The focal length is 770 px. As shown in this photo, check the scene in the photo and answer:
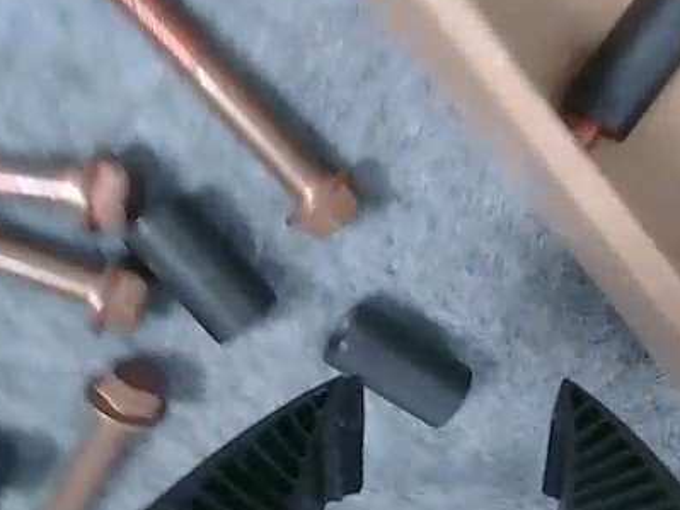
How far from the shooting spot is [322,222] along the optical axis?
0.584 feet

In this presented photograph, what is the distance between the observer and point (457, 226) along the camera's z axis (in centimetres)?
19.5

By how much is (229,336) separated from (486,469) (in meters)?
0.083

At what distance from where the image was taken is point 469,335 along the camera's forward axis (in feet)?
0.661

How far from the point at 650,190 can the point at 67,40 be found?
144mm

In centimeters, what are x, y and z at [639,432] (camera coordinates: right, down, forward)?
(8.5, 5.0, 21.0)

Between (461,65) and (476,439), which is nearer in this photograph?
(461,65)

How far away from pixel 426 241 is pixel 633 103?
60 mm

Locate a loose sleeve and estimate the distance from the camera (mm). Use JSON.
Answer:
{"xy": [397, 362], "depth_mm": 186}

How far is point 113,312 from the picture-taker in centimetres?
18.1

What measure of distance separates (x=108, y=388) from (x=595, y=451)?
4.75 inches

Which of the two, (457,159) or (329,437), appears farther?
(457,159)

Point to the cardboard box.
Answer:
[547,190]

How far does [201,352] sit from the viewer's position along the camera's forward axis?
20.0cm

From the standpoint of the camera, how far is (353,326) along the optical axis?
0.605 feet

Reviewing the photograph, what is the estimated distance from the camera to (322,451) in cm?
11.8

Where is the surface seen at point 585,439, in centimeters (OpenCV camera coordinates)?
(3.6, 2.7, 10.9)

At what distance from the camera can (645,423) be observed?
20.9cm

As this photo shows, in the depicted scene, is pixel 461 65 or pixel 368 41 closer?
pixel 461 65
